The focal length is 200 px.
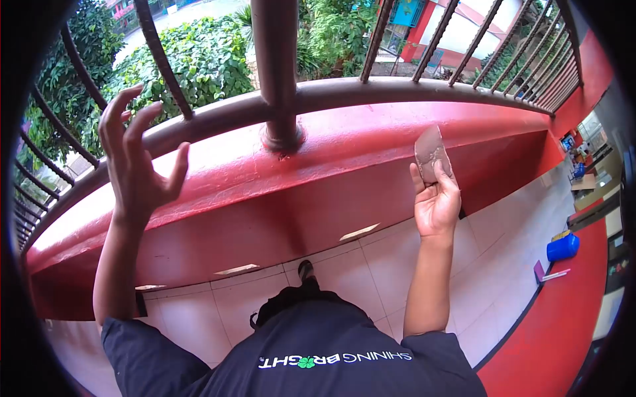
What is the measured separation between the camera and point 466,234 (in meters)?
1.638

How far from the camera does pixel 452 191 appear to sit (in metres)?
0.257

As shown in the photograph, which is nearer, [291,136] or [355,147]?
[291,136]

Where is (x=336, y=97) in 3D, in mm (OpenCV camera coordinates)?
(14, -134, 250)

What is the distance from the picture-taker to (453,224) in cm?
26.2

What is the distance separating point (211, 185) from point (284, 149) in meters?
0.123

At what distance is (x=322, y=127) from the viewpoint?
0.327m

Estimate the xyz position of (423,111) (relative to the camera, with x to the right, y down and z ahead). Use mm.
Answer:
(215, -188, 385)

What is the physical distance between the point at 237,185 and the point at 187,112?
0.414 ft

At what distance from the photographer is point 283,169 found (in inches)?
11.36

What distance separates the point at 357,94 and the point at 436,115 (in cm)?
24.9

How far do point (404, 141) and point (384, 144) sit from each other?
43mm

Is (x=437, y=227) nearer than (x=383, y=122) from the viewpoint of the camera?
Yes

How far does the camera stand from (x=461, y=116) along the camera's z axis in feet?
1.333

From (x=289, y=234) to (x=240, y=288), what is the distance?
1.892ft

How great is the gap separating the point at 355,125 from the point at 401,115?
11.0 cm

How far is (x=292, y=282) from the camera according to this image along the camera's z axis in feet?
4.379

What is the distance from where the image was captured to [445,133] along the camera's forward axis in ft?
1.212

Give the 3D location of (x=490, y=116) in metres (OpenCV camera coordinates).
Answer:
(0.522, -0.253, 0.447)

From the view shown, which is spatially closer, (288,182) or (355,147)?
(288,182)

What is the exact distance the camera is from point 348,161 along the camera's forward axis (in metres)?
0.308
